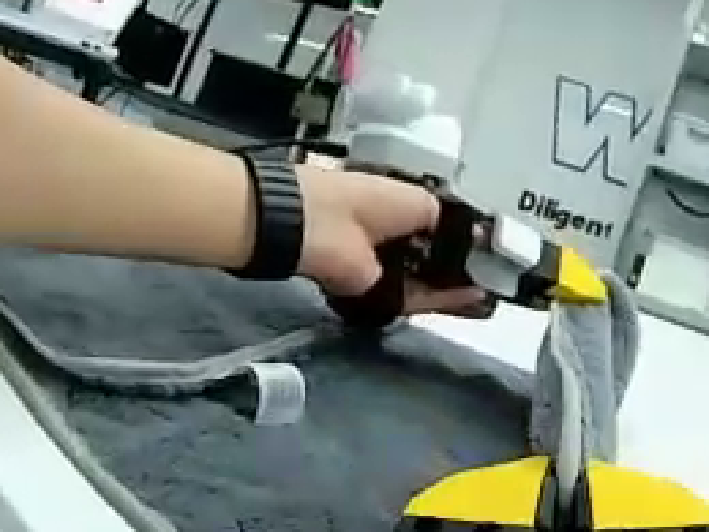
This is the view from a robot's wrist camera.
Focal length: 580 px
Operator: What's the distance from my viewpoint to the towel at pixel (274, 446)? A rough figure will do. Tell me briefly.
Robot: It's about 9in away.
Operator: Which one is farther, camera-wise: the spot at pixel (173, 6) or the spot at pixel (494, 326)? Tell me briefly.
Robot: The spot at pixel (173, 6) sits farther back.
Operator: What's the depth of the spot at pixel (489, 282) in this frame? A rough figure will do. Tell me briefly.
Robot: Approximately 13in.
